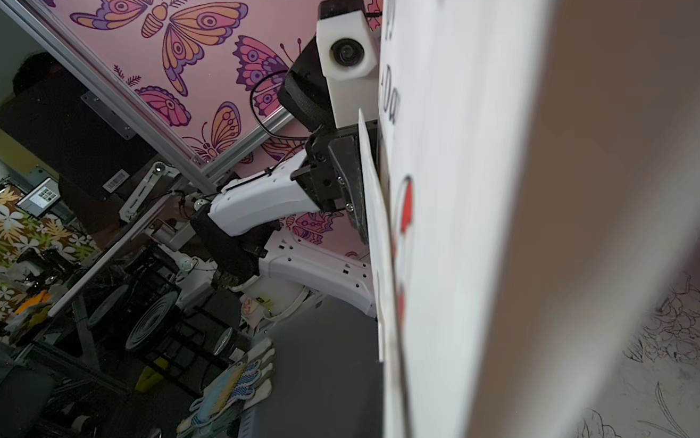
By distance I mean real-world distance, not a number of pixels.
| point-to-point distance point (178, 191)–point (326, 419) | 22.4 inches |
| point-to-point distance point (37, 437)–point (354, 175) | 118.5 inches |
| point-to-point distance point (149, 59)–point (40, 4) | 6.4 inches |
